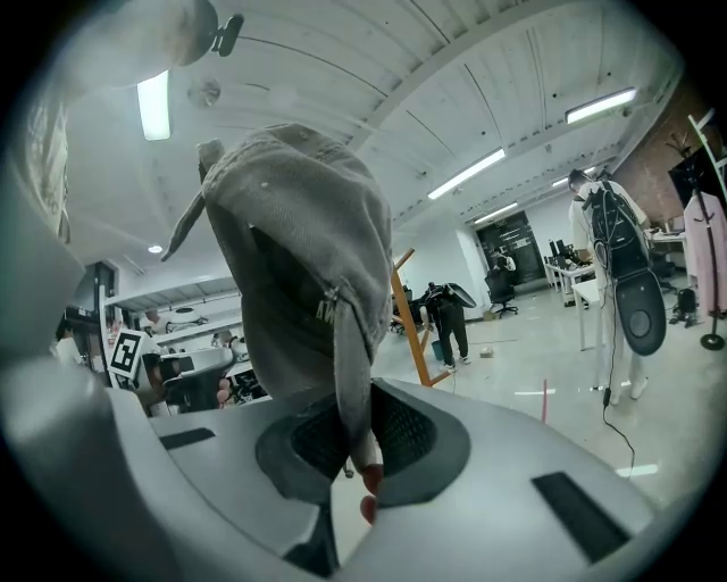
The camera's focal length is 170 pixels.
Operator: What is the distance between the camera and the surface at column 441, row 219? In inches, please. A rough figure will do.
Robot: 157 in
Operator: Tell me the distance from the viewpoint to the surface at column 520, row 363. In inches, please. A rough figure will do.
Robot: 65 in
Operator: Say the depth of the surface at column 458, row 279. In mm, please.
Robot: 3988 mm
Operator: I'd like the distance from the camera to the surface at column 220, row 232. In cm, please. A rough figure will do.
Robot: 12 cm
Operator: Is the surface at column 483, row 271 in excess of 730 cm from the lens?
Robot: No
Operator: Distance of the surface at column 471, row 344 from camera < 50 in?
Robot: No
